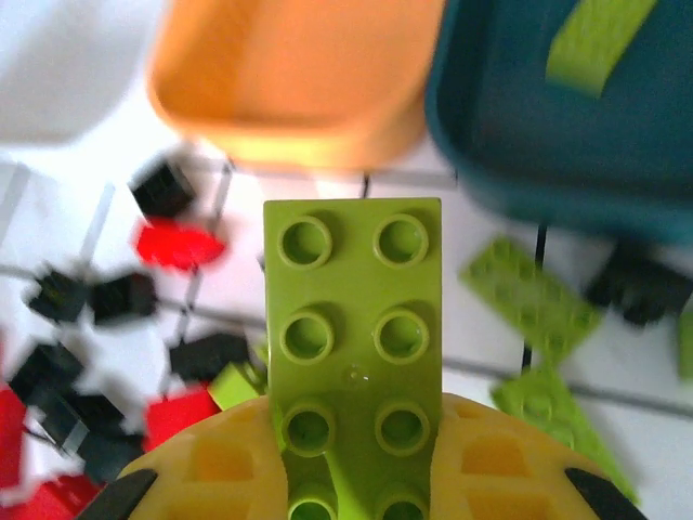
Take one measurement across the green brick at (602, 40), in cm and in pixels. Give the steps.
Actual size ~ 3.4 cm
Endpoints: (567, 19), (623, 52)
Size in pixels = sqrt((623 - 567)**2 + (52 - 19)**2) = 65 px
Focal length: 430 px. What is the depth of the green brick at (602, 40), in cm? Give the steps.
Distance from the camera = focal length * actual size / size in pixels = 430 * 3.4 / 65 = 22.5 cm
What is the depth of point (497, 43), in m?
0.253
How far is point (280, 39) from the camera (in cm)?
30.3
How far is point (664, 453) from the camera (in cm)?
18.0
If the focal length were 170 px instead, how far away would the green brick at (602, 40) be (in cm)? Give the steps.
Distance from the camera = focal length * actual size / size in pixels = 170 * 3.4 / 65 = 8.9 cm
